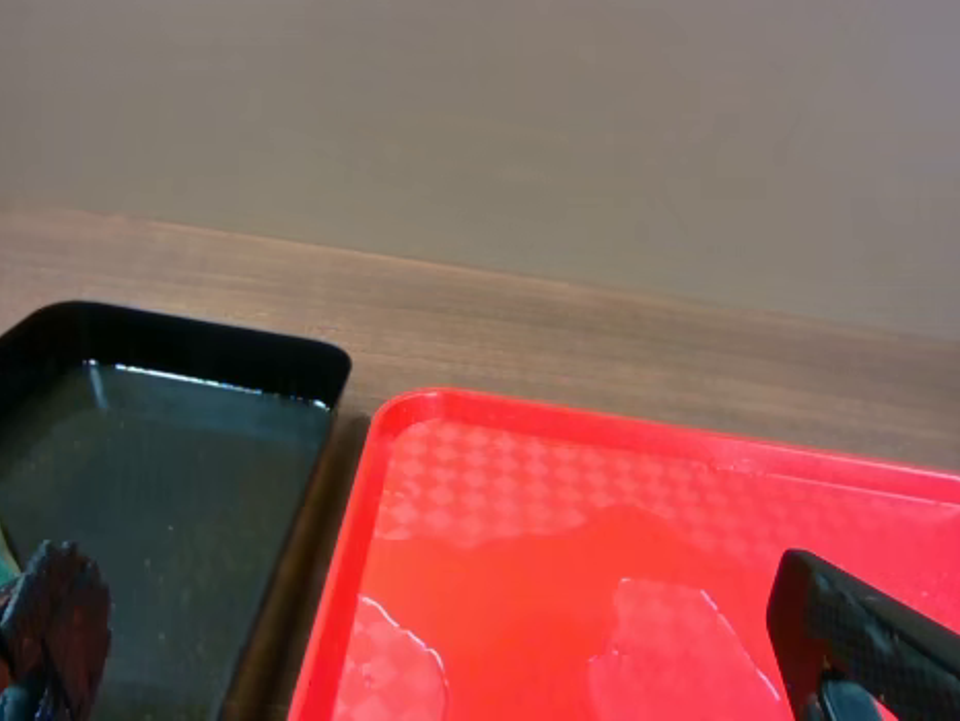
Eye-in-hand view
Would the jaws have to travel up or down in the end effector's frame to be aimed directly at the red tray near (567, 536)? Move the gripper down.
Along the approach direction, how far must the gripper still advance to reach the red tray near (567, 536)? 0.194m in the pointing direction.
